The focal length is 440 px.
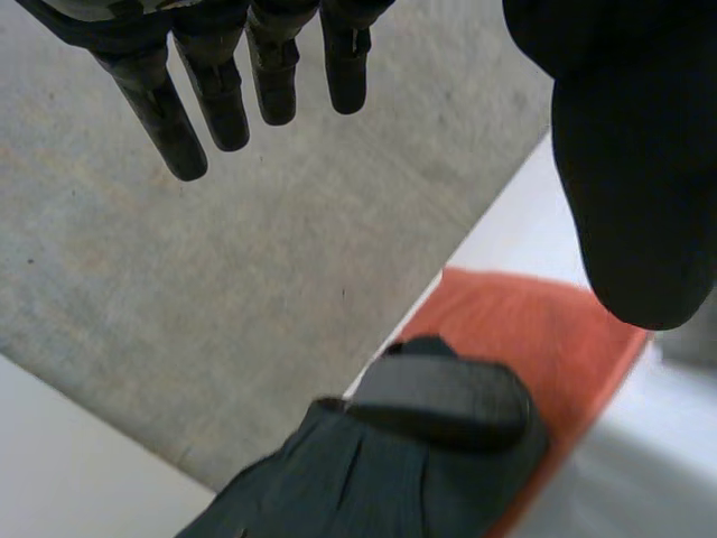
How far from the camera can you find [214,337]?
65.3 cm

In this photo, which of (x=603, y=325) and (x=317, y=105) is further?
(x=317, y=105)

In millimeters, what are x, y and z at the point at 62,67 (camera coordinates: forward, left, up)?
(591, 404, 278)

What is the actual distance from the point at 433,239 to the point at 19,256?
59.4cm

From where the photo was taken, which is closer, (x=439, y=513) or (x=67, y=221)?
(x=439, y=513)

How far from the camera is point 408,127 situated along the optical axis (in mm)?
685

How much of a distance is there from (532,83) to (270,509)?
2.352 ft

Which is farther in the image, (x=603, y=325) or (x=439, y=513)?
(x=603, y=325)

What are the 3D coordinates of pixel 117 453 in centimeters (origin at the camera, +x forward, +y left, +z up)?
(58.3, 32.4, -24.2)

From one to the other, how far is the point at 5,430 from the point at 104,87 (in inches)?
17.70

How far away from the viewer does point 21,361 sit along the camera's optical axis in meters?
0.608

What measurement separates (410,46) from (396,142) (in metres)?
0.150

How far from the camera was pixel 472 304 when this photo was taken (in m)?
0.501

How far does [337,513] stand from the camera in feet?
0.905

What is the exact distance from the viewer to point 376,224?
2.252 ft

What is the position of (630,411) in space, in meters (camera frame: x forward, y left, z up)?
(0.258, -0.160, -0.083)

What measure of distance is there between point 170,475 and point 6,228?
0.410 meters

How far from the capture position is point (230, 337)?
65.7 cm

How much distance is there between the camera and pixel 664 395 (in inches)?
9.78

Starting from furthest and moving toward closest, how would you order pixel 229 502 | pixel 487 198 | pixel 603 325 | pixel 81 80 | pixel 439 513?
pixel 487 198 > pixel 81 80 > pixel 229 502 > pixel 603 325 > pixel 439 513

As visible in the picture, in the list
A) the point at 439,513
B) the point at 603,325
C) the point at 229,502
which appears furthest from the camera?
the point at 229,502

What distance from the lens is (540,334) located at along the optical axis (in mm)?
363

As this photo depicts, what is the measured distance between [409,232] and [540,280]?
0.302 metres
